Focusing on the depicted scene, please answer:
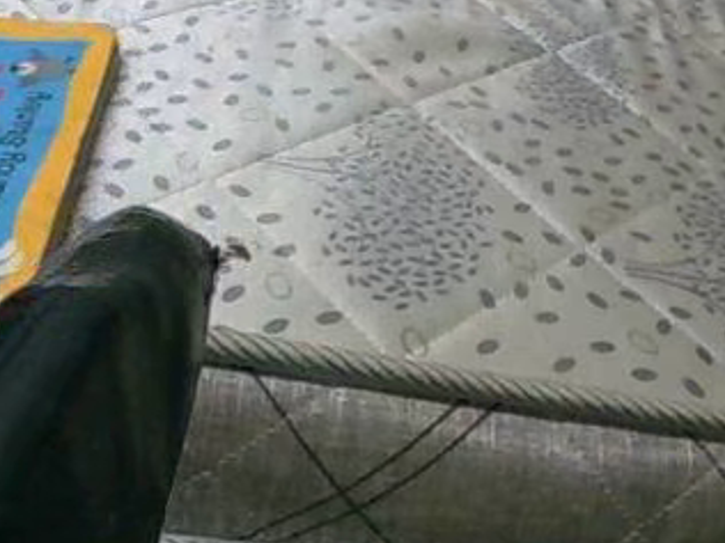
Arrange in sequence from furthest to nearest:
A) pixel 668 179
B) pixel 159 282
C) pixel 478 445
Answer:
pixel 668 179, pixel 478 445, pixel 159 282

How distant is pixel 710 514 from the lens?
1.022ft

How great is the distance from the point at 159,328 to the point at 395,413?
0.729 ft

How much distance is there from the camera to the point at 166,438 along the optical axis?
0.086m

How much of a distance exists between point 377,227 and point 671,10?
0.914 feet

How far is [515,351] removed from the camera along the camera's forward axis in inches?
12.65

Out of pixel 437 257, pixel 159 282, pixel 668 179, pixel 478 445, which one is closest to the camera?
pixel 159 282

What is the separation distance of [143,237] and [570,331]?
25.9cm

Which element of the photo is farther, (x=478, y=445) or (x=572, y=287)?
(x=572, y=287)

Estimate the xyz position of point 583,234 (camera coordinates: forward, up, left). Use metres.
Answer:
(0.368, 0.015, -0.088)

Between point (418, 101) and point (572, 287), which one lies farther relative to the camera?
point (418, 101)

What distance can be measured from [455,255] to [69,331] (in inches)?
11.06

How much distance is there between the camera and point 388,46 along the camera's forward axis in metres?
0.434

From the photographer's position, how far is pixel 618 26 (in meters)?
0.494

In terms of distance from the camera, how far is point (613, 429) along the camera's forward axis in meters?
0.310

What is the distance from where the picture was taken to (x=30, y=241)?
303mm

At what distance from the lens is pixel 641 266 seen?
361 millimetres

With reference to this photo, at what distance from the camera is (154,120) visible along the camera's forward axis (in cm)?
36.7

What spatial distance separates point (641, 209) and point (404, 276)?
11.8 centimetres

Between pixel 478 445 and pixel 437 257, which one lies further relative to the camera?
pixel 437 257

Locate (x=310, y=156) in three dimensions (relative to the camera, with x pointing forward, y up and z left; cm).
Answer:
(36.8, 4.5, 2.0)

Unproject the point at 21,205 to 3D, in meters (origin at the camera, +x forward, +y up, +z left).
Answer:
(0.311, 0.022, 0.109)
